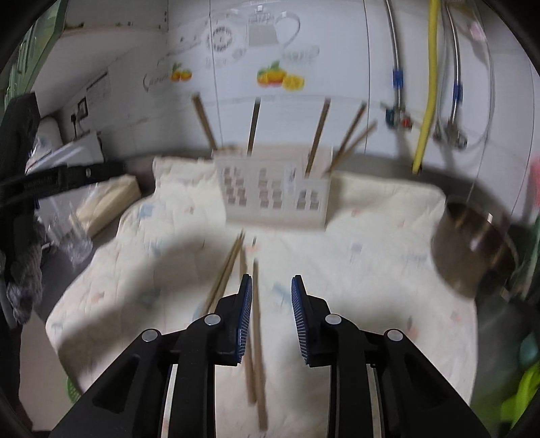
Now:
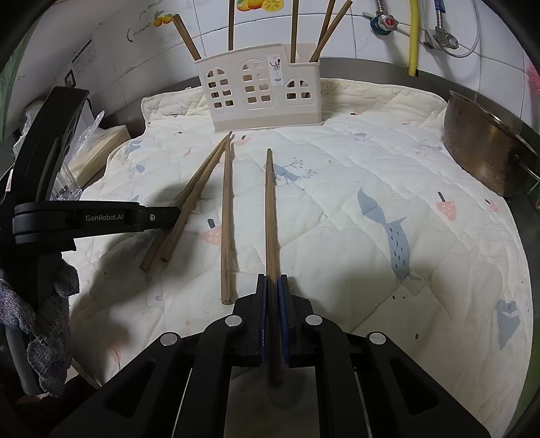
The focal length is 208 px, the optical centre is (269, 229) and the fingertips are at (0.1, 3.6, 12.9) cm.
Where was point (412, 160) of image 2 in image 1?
[395, 282]
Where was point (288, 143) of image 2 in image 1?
[292, 257]
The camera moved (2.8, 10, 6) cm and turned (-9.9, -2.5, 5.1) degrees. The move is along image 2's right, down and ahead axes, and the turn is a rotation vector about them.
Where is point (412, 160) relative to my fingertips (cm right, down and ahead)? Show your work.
Same point in image 1: (395, 282)
Lens distortion: too large to triangulate
Depth ≈ 20.3 cm
Right of the camera ≈ 17.8 cm
Down from the camera ≈ -8.6 cm
From the fingertips = (right, down, depth) − fingertips = (17.8, -8.6, 20.3) − (0.1, 3.6, 12.9) = (17.7, -12.2, 7.4) cm
If I closed now, would that point be between the fingertips? no
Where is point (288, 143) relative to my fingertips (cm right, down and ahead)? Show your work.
Same point in image 1: (292, 257)
Lens distortion: too large to triangulate
Depth ≈ 26.2 cm
Right of the camera ≈ 2.5 cm
Down from the camera ≈ -11.6 cm
From the fingertips = (right, down, depth) − fingertips = (2.5, -11.6, 26.2) − (0.1, 3.6, 12.9) = (2.4, -15.2, 13.3) cm
If I closed now, would that point be between the fingertips? no
